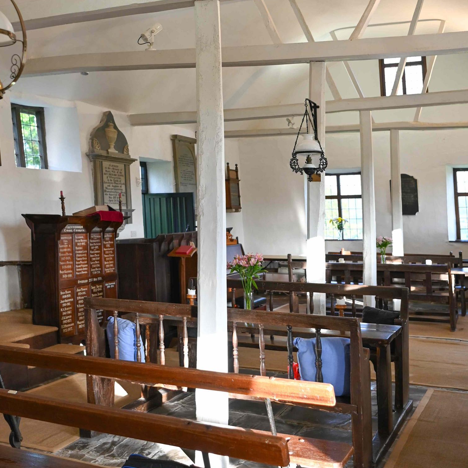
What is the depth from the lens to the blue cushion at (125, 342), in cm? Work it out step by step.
Opposite edges: (125, 319), (125, 360)
Physical span parallel to the image plane ≈ 30.4 cm
Apparent span = 360 - 319 = 41 px
Focal length ≈ 620 px
Distance from the camera = focal length × physical span / apparent span = 620 × 30.4 / 41 = 459.7 cm
